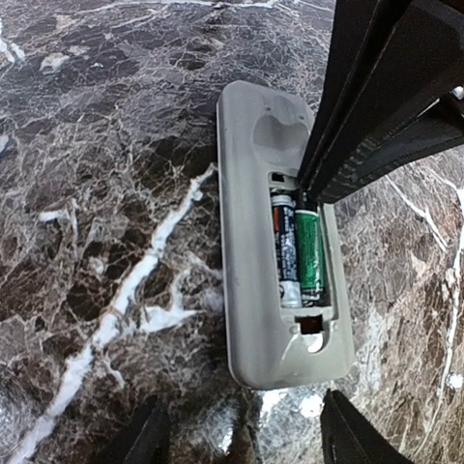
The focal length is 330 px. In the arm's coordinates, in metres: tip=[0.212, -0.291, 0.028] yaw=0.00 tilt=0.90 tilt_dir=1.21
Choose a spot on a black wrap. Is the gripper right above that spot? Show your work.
Black wrap: pixel (283, 253)
Spot straight below the gripper: (225, 403)
Gap right in the picture ≈ 0.014 m
Gap up in the picture ≈ 0.052 m
Picture right, in the arm's axes = (cos(yaw), sin(yaw)) = (cos(0.00), sin(0.00)) = (1.000, 0.000)
Picture up, in the arm's axes = (-sin(yaw), cos(yaw)) = (0.000, 1.000)
Move = gap right · picture right + gap up · picture up = 0.014 · (1.000, 0.000) + 0.052 · (0.000, 1.000) = (0.014, 0.052) m
Goal = tip + move = (0.212, -0.291) + (0.014, 0.052) = (0.226, -0.239) m
Length of the move = √(0.014² + 0.052²) = 0.054 m
Lined up (within 0.02 m)? 0.054 ≥ 0.02, so no
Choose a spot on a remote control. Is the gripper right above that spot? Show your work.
Remote control: pixel (256, 319)
Spot straight below the gripper: (225, 403)
Gap right in the picture ≈ 0.004 m
Gap up in the picture ≈ 0.029 m
Picture right, in the arm's axes = (cos(yaw), sin(yaw)) = (cos(0.00), sin(0.00)) = (1.000, 0.000)
Picture up, in the arm's axes = (-sin(yaw), cos(yaw)) = (0.000, 1.000)
Move = gap right · picture right + gap up · picture up = 0.004 · (1.000, 0.000) + 0.029 · (0.000, 1.000) = (0.004, 0.029) m
Goal = tip + move = (0.212, -0.291) + (0.004, 0.029) = (0.216, -0.262) m
Length of the move = √(0.004² + 0.029²) = 0.029 m
Lined up (within 0.02 m)? 0.029 ≥ 0.02, so no
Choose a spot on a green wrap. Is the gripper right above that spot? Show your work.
Green wrap: pixel (310, 256)
Spot straight below the gripper: (225, 403)
Gap right in the picture ≈ 0.024 m
Gap up in the picture ≈ 0.052 m
Picture right, in the arm's axes = (cos(yaw), sin(yaw)) = (cos(0.00), sin(0.00)) = (1.000, 0.000)
Picture up, in the arm's axes = (-sin(yaw), cos(yaw)) = (0.000, 1.000)
Move = gap right · picture right + gap up · picture up = 0.024 · (1.000, 0.000) + 0.052 · (0.000, 1.000) = (0.024, 0.052) m
Goal = tip + move = (0.212, -0.291) + (0.024, 0.052) = (0.236, -0.239) m
Length of the move = √(0.024² + 0.052²) = 0.057 m
Lined up (within 0.02 m)? 0.057 ≥ 0.02, so no
